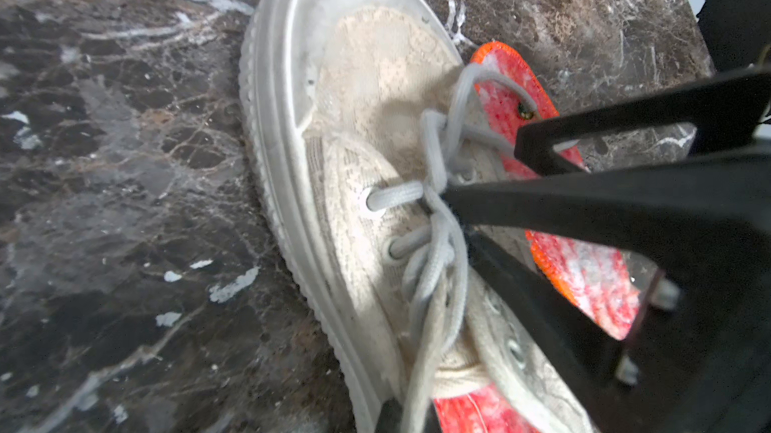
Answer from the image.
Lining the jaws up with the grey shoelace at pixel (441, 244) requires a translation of 1.1cm to the right and 4.1cm up.
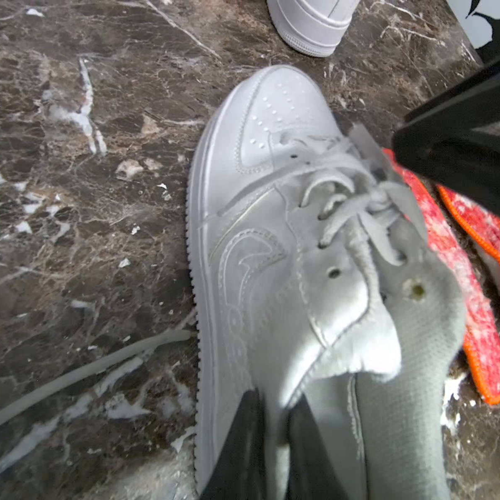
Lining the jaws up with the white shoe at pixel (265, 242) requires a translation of 0.1cm to the left and 3.5cm up.
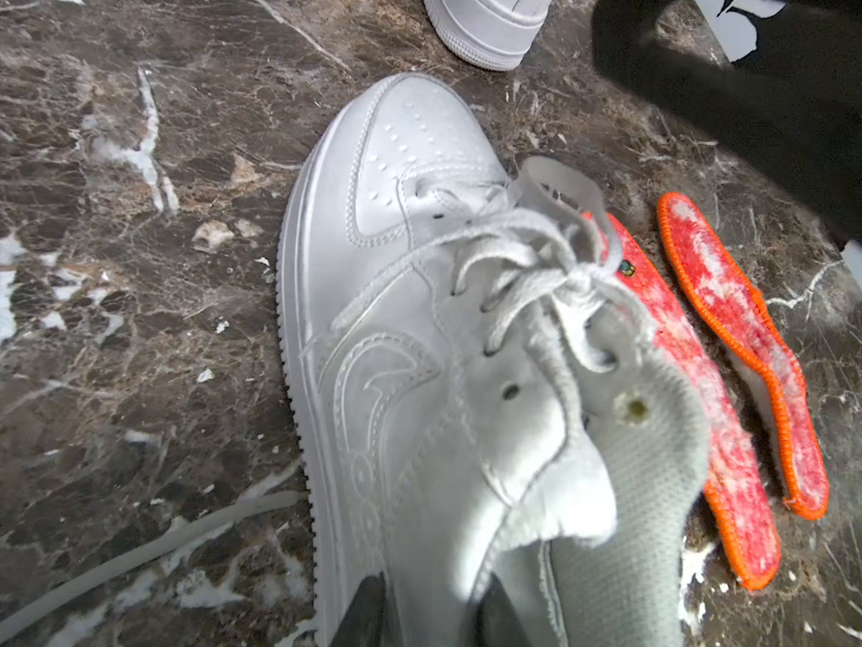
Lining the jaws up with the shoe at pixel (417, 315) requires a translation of 0.2cm to the left and 4.1cm up.
